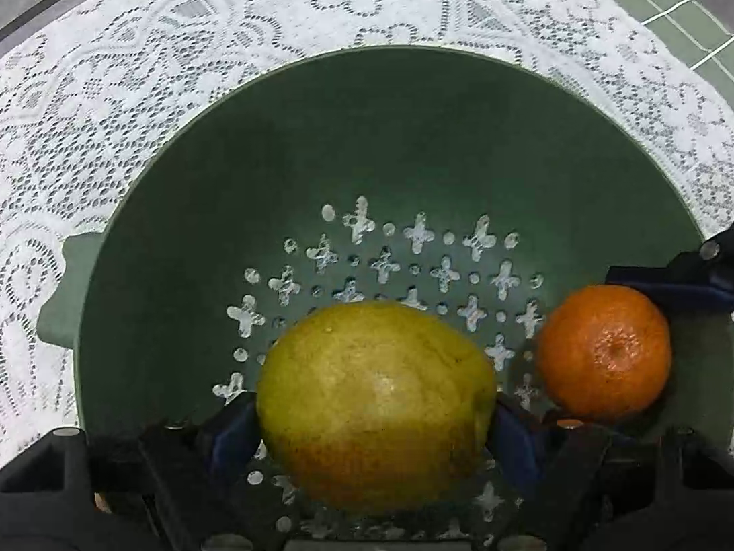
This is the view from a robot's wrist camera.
Measured across, the large yellow-green apple comes to 6.3 centimeters.
